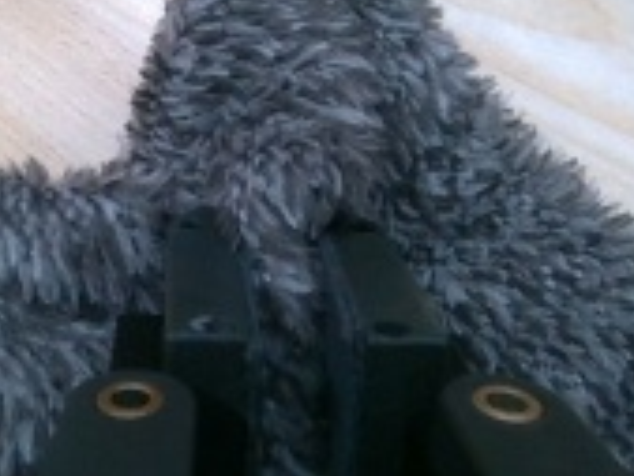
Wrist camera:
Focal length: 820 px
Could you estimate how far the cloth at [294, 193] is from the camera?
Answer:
8.9 centimetres
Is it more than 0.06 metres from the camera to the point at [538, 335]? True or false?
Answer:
true
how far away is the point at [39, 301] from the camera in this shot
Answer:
8.7 centimetres
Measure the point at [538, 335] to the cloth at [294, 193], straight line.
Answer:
3.1 centimetres
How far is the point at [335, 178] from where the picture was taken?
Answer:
9.1 centimetres
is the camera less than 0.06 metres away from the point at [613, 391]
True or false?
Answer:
false
